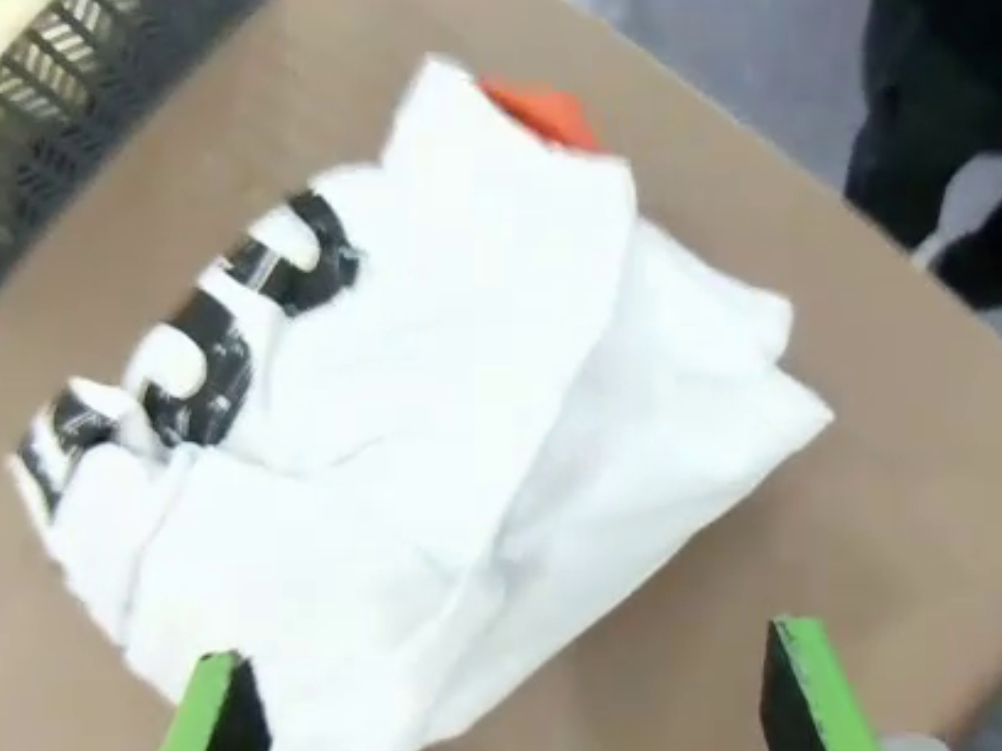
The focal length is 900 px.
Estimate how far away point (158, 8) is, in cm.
39.4
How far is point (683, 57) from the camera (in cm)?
134.5
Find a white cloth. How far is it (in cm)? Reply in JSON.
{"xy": [435, 460], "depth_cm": 29.9}
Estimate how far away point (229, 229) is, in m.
0.44
